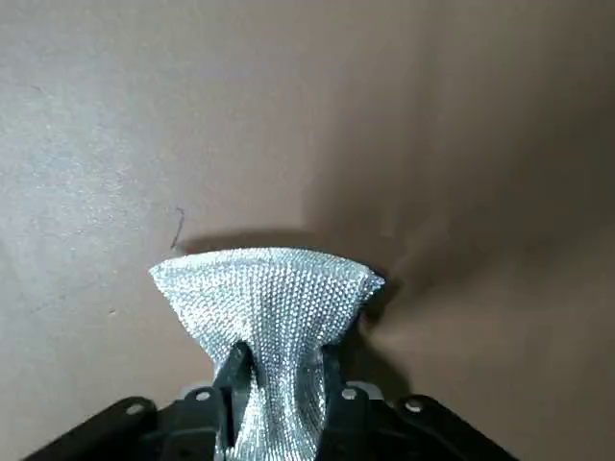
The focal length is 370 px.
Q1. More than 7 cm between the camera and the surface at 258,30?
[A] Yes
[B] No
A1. [A]

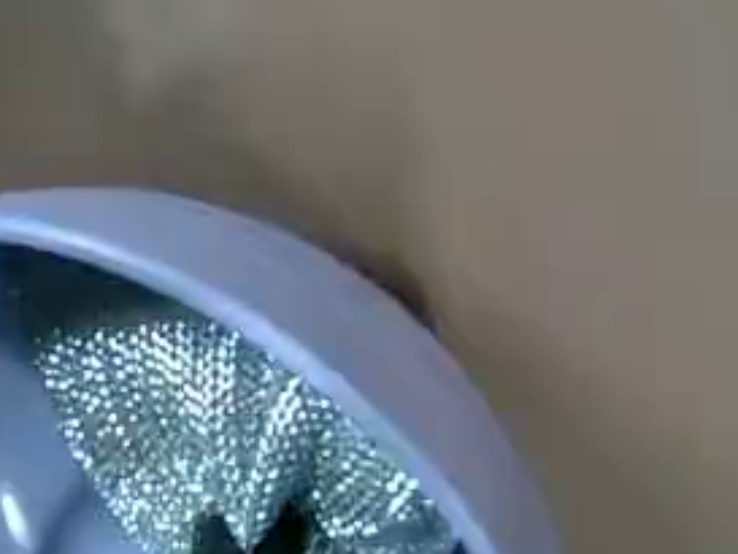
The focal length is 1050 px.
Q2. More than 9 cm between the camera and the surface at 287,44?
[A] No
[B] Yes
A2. [B]

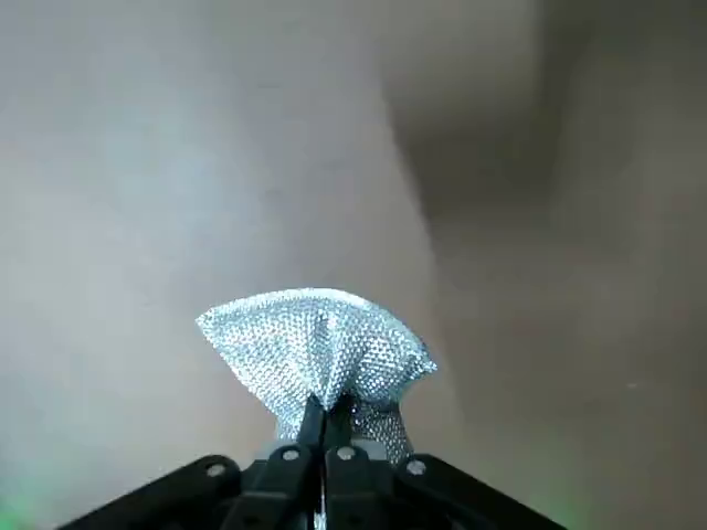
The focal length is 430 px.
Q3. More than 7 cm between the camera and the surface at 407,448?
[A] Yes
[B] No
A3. [A]

